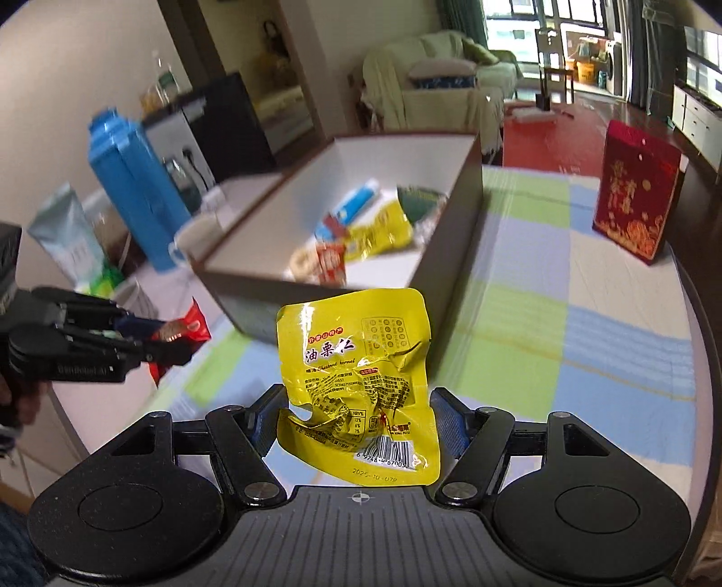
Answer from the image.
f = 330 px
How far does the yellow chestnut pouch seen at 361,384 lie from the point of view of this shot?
13.6 centimeters.
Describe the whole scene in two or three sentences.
A table with a blue, green and white checked cover holds an open box with packaged snacks inside, with a dark red box and assorted kitchen items nearby. Black robotic grippers reach in from the bottom and the left of the view. Behind the table is a living area with a pale sofa and bright windows.
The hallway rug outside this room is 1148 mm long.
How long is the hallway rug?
1148 mm
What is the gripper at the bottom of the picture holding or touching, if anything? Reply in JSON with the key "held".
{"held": "yellow snack packet"}
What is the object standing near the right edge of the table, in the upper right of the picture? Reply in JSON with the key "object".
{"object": "dark red box with gold markings"}
